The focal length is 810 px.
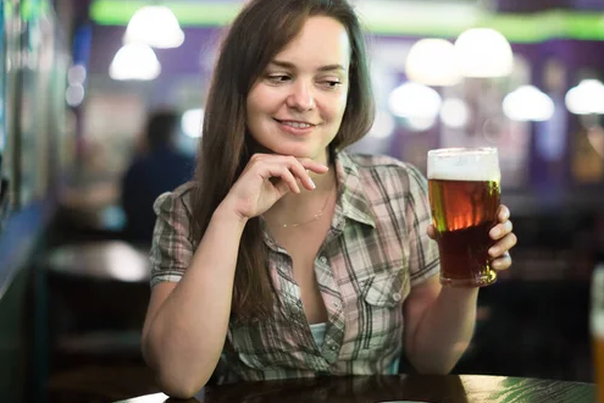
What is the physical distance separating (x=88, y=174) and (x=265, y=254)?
312 inches

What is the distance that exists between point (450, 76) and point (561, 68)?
3.33 meters

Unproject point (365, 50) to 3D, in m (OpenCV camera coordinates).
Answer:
(0.16, -0.38, 2.04)

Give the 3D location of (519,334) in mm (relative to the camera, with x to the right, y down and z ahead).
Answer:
(1474, 898, 5481)

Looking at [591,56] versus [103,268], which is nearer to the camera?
[103,268]

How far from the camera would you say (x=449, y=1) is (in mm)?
9947

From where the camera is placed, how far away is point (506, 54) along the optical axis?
260 inches

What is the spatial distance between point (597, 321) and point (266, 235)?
1.03 metres

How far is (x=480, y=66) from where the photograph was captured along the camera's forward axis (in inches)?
262

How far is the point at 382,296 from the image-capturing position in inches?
74.2

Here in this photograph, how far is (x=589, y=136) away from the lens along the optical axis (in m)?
10.1

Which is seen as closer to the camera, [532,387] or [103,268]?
[532,387]

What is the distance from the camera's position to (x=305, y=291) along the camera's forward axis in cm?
189

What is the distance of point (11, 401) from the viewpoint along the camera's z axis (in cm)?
272

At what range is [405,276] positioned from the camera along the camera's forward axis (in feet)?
6.43

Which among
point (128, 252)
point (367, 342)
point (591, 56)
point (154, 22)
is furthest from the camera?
point (591, 56)

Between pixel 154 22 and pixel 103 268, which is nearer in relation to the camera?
pixel 103 268

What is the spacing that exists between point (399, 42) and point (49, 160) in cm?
569

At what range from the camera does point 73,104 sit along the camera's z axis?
945 cm

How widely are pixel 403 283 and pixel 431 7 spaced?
8.67 m

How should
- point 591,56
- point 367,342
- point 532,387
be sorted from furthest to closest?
1. point 591,56
2. point 367,342
3. point 532,387

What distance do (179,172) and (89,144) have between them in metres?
4.23

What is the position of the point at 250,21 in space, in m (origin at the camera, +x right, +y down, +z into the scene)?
(-0.12, -0.41, 1.86)
